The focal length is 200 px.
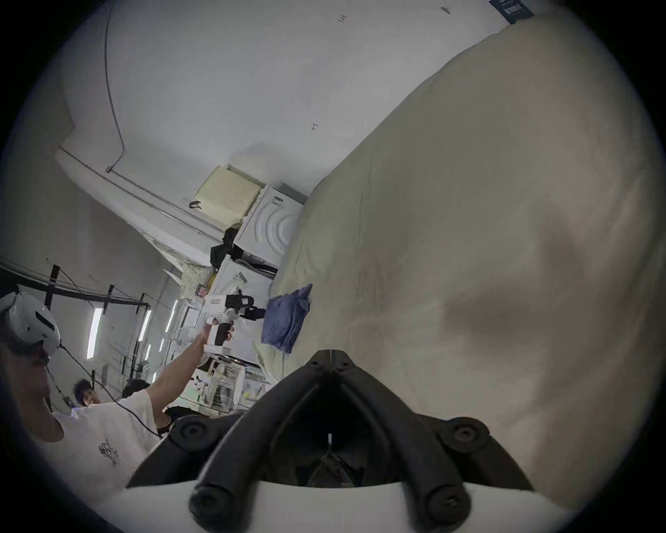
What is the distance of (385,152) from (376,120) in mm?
546

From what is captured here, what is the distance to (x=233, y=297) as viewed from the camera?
561mm

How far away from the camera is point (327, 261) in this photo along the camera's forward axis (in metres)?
0.503

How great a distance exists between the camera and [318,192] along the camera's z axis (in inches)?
44.73

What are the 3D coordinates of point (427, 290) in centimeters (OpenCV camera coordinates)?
(10.7, 2.6, 20.7)

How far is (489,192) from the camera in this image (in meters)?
0.171

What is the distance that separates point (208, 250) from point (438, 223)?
7.180 feet

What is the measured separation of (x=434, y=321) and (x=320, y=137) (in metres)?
1.220

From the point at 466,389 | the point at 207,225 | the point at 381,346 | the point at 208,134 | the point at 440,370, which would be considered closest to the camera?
the point at 466,389

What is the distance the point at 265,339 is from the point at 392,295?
0.439 m

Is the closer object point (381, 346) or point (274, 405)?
point (274, 405)

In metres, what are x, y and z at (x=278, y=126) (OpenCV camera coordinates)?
(-0.349, -0.898, 1.020)

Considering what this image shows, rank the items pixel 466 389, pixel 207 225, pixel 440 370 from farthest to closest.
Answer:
1. pixel 207 225
2. pixel 440 370
3. pixel 466 389

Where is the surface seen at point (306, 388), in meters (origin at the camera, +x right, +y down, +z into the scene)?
(-0.011, 0.050, 0.070)

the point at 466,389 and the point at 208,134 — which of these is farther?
the point at 208,134

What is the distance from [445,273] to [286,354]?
43.6 cm

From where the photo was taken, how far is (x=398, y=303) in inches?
9.40

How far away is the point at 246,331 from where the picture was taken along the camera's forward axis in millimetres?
1111

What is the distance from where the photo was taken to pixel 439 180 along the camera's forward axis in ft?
0.841

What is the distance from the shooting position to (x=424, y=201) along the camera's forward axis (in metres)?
0.271

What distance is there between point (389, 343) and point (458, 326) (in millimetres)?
90

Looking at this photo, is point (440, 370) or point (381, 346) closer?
point (440, 370)

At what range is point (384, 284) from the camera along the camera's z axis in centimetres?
27.6
